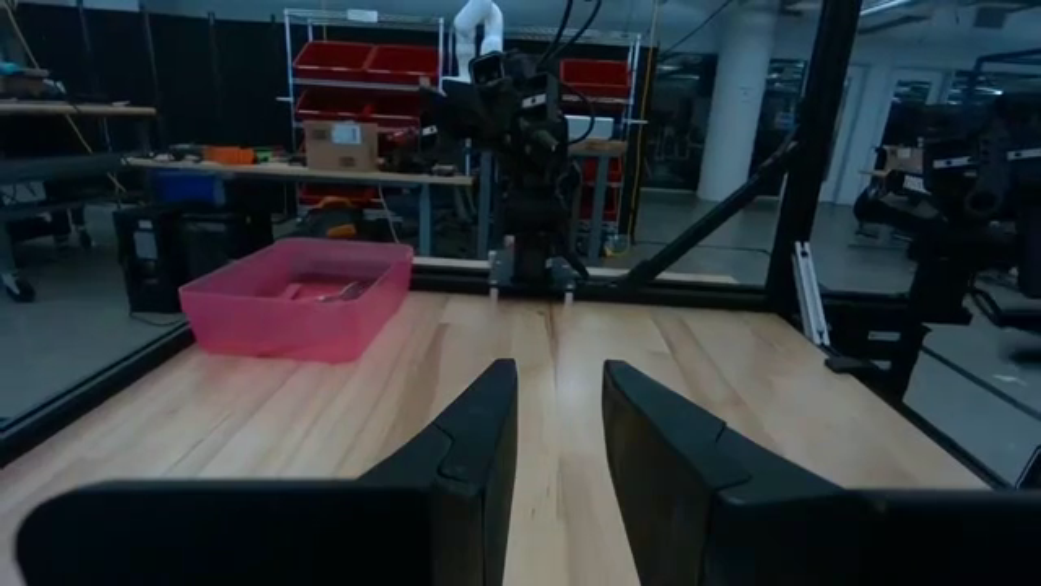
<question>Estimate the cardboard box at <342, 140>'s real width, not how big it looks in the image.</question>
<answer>0.23 metres</answer>
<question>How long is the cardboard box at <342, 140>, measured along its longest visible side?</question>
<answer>0.35 metres</answer>
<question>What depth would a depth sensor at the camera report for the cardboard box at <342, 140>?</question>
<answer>2.63 metres</answer>
